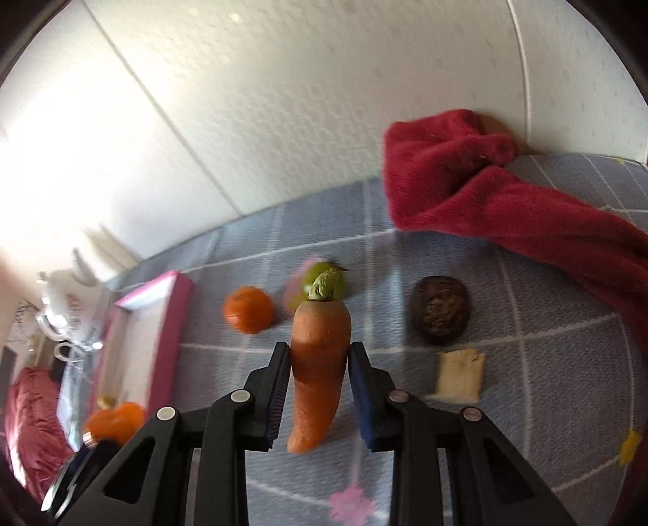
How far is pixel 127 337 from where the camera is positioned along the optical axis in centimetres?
29.5

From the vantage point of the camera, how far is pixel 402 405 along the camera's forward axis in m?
0.073

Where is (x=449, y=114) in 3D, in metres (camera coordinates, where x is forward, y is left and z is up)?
(0.165, -0.119, 0.153)

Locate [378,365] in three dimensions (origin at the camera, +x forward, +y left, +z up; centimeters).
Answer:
(14.8, -3.8, -5.3)

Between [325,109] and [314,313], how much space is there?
0.684 feet

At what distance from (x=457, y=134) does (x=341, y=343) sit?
0.189 m

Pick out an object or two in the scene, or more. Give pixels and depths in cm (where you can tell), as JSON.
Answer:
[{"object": "pale chunk", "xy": [460, 376], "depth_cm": 10.0}, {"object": "green tomato", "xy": [341, 287]}, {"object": "small mandarin", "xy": [248, 309], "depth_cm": 18.2}, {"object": "carrot", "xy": [320, 363], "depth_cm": 10.8}, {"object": "dark round fruit", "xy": [440, 315], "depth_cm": 12.9}, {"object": "red towel", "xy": [486, 194], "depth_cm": 13.4}]

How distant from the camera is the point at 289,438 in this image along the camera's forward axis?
138mm

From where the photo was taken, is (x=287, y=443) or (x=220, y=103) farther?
(x=220, y=103)

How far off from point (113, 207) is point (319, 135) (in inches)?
14.62

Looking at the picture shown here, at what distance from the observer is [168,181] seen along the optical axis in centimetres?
27.9

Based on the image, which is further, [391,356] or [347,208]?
[347,208]

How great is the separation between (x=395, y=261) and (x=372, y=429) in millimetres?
141

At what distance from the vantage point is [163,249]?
1.317 ft

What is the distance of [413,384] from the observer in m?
0.132

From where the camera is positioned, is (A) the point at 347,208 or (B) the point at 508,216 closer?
(B) the point at 508,216

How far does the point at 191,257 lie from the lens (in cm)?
32.5

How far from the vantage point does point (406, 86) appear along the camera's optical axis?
0.172m
